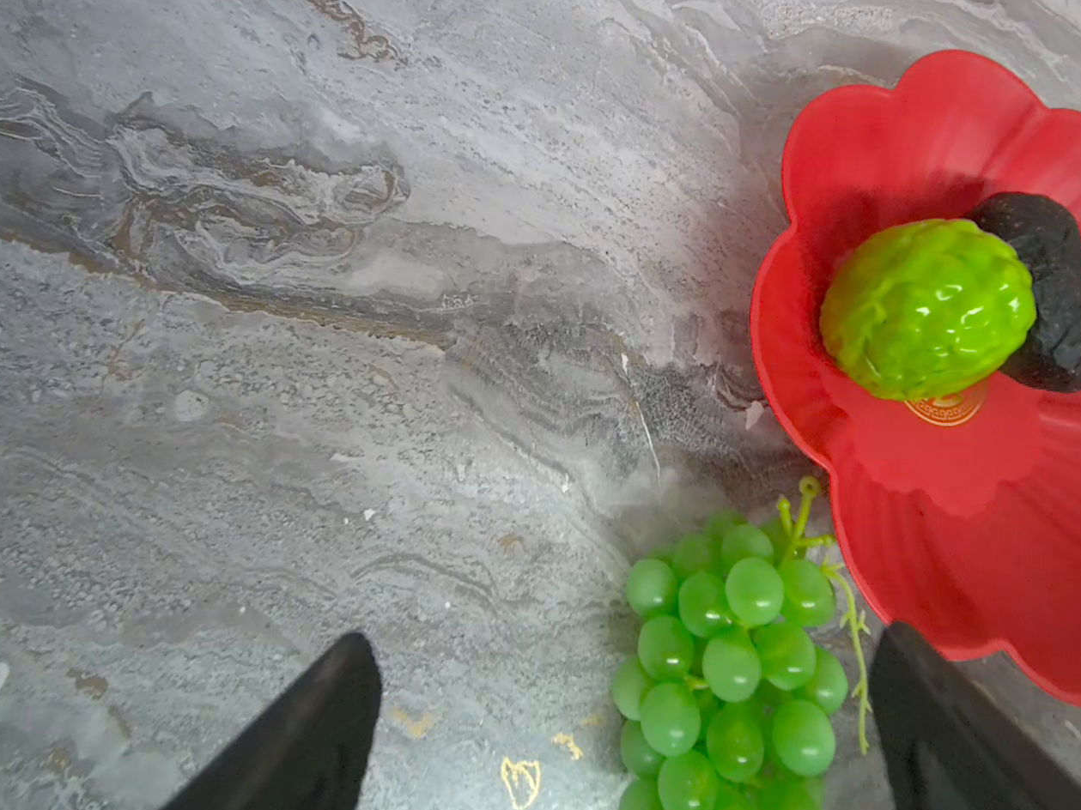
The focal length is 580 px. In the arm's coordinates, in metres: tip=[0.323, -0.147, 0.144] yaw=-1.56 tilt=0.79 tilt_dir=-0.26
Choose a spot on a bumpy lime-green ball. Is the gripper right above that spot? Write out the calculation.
Bumpy lime-green ball: at (929, 302)
Going straight down, the gripper lands at: (528, 580)
Offset right in the picture: about 0.138 m
Offset up in the picture: about 0.092 m
Picture right, in the arm's axes = (cos(yaw), sin(yaw)) = (cos(-1.56), sin(-1.56)) = (0.011, -1.000)
Picture up, in the arm's axes = (-sin(yaw), cos(yaw)) = (1.000, 0.011)
Move = offset right * picture right + offset up * picture up = 0.138 * (0.011, -1.000) + 0.092 * (1.000, 0.011) = (0.094, -0.137) m
New position = tip + move = (0.323, -0.147) + (0.094, -0.137) = (0.417, -0.284) m
Distance to move = sqrt(0.094^2 + (-0.137)^2) = 0.166 m
Lined up (within 0.02 m)? 0.166 >= 0.02, so no
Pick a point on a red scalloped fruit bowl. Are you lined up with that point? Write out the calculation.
Red scalloped fruit bowl: at (1044, 520)
Going straight down, the gripper lands at: (528, 580)
Offset right in the picture: about 0.236 m
Offset up in the picture: about 0.017 m
Picture right, in the arm's axes = (cos(yaw), sin(yaw)) = (cos(-1.56), sin(-1.56)) = (0.011, -1.000)
Picture up, in the arm's axes = (-sin(yaw), cos(yaw)) = (1.000, 0.011)
Move = offset right * picture right + offset up * picture up = 0.236 * (0.011, -1.000) + 0.017 * (1.000, 0.011) = (0.020, -0.236) m
New position = tip + move = (0.323, -0.147) + (0.020, -0.236) = (0.343, -0.383) m
Distance to move = sqrt(0.020^2 + (-0.236)^2) = 0.237 m
Lined up (within 0.02 m)? 0.237 >= 0.02, so no
